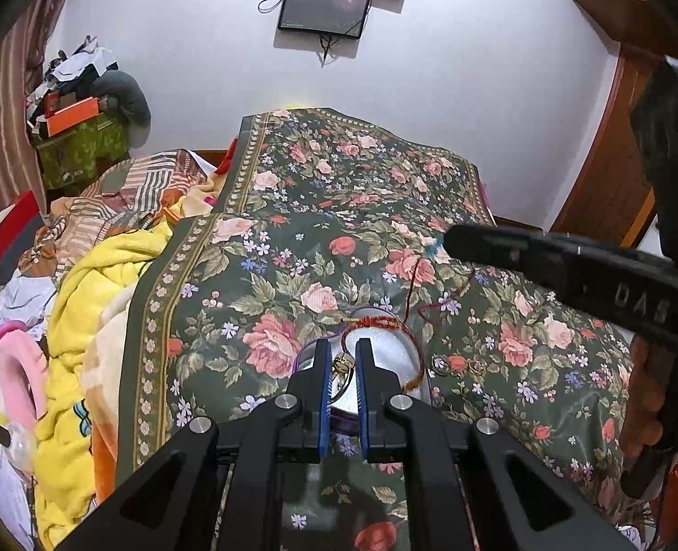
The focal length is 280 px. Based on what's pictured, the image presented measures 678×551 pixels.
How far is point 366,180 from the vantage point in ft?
1.976

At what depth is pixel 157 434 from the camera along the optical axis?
0.524 ft

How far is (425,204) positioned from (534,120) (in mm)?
1542

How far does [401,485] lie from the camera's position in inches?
5.84

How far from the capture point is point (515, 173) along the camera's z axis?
5.330 feet

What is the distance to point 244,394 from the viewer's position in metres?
0.179

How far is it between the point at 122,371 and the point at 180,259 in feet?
0.438

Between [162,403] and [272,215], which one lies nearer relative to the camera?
[162,403]

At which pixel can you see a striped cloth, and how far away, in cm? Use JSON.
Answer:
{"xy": [130, 198], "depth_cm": 66.4}

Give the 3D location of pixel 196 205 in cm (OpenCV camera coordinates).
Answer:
(-27.0, -13.3, 47.2)

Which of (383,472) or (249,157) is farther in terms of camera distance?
(249,157)

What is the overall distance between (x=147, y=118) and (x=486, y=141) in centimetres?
203.8

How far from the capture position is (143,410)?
17.0 cm

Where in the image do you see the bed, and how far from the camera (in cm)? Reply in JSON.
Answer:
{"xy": [299, 239], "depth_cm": 30.8}

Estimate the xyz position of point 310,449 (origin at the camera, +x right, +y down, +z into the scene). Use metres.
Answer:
(-0.008, 0.048, 0.066)

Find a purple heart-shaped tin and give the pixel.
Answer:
[389,348]

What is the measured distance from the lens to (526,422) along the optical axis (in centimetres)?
20.0

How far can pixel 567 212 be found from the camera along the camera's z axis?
64.58 inches

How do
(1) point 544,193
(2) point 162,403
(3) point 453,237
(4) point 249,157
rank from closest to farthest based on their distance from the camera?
(3) point 453,237
(2) point 162,403
(4) point 249,157
(1) point 544,193

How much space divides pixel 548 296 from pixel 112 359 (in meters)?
0.521

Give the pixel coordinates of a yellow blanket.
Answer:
(95,294)
